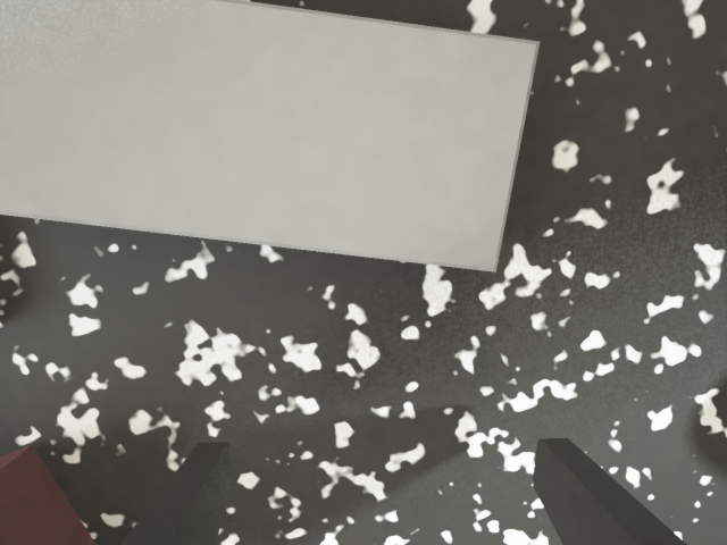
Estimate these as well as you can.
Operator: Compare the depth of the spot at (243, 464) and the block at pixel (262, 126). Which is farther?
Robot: spot at (243, 464)
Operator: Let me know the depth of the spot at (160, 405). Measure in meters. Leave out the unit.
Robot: 0.126
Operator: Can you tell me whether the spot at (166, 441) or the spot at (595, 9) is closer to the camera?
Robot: spot at (595, 9)
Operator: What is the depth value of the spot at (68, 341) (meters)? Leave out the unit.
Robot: 0.122
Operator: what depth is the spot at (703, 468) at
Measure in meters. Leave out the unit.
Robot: 0.133
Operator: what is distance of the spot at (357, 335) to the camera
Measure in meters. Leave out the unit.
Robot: 0.122
